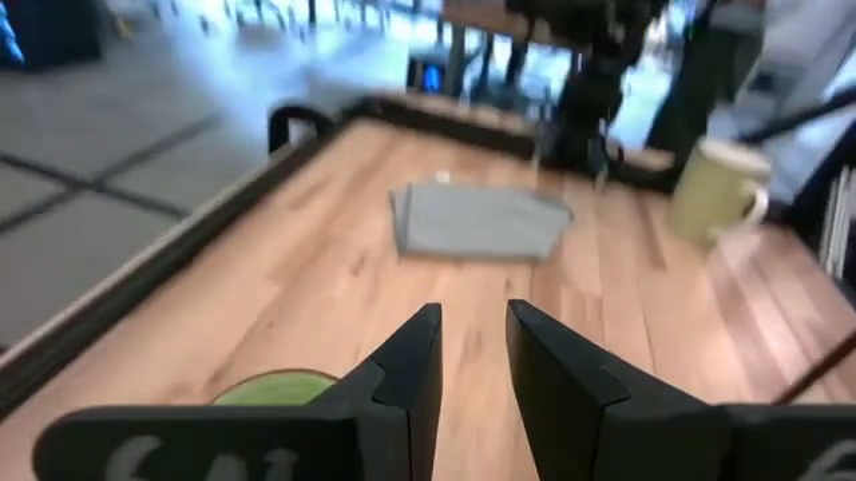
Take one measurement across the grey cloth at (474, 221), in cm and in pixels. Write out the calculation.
Actual size ≈ 22.2 cm
Opposite edges: (393, 217), (566, 226)
Size in the image = √((566 - 393)² + (226 - 217)²) = 173 px
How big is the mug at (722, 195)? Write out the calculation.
Actual size ≈ 13.8 cm
Opposite edges: (701, 244), (745, 146)
Size in the image = √((745 - 701)² + (244 - 146)²) = 107 px
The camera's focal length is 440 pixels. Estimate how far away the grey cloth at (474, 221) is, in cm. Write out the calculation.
Distance from the camera = focal length · actual size / size in the image = 440 · 22.2 / 173 = 56.5 cm
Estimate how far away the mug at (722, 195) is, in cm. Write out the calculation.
Distance from the camera = focal length · actual size / size in the image = 440 · 13.8 / 107 = 56.7 cm
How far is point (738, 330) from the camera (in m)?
0.466
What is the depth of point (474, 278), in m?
0.463
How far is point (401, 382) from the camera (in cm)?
6.6
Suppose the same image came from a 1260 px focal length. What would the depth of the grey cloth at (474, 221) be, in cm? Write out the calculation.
Distance from the camera = focal length · actual size / size in the image = 1260 · 22.2 / 173 = 161.7 cm
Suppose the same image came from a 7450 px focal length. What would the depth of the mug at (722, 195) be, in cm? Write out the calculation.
Distance from the camera = focal length · actual size / size in the image = 7450 · 13.8 / 107 = 960.8 cm
